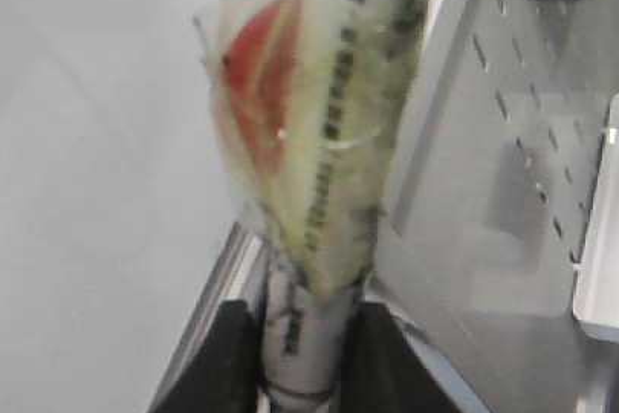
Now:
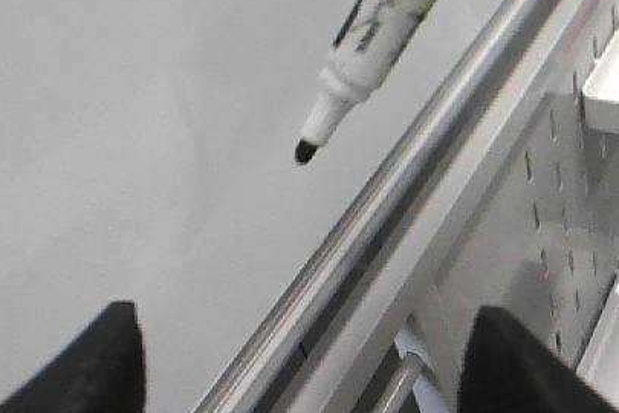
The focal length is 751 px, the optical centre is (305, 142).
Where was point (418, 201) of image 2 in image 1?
hidden
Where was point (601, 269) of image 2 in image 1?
[587, 134]
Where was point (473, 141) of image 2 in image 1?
hidden
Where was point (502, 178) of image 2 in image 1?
[450, 79]
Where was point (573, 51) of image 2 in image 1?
out of view
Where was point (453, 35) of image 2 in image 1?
out of view
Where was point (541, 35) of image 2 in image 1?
out of view
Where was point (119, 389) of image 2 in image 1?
on the gripper
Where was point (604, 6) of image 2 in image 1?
out of view
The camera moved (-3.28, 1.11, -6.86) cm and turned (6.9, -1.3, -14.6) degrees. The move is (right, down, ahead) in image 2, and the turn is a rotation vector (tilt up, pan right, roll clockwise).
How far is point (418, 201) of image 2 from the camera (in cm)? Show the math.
Same point in image 1: hidden, so can't triangulate
Depth by eye ≈ 33.1 cm
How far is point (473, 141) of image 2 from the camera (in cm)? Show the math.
Same point in image 1: hidden, so can't triangulate
Depth by eye ≈ 36.9 cm
